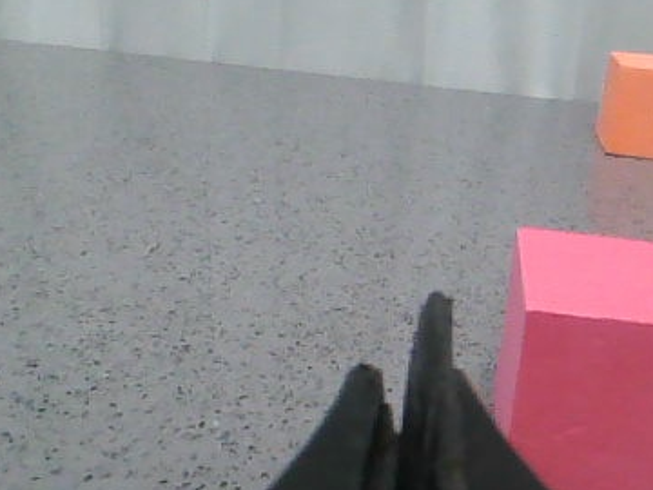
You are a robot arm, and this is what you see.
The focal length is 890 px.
1. Which one is deeper in the image, pixel x=164, y=467 or pixel x=309, y=303? Reply in plain English.
As for pixel x=309, y=303 and pixel x=164, y=467, the farther away is pixel x=309, y=303.
2. the red cube at pixel x=619, y=371 further from lens than pixel x=499, y=225
No
3. Estimate the distance between the camera and pixel x=641, y=476. Give it in cm. Reply in plain English.
Looking through the camera, pixel x=641, y=476 is about 24.4 cm away.
4. Pick the nearer of pixel x=523, y=360 and pixel x=623, y=95. Reply in plain English.
Between pixel x=523, y=360 and pixel x=623, y=95, the lens is nearest to pixel x=523, y=360.
5. Can you tell how far pixel x=552, y=46 is from the camera? Give it in cm. Reply in plain English.
Pixel x=552, y=46 appears at a camera distance of 73.1 cm.
6. Give an estimate of the distance between the red cube at pixel x=619, y=371 and pixel x=523, y=360. Give it in cm. Reply in plain English.
The real-world distance between the red cube at pixel x=619, y=371 and pixel x=523, y=360 is approximately 2.6 cm.
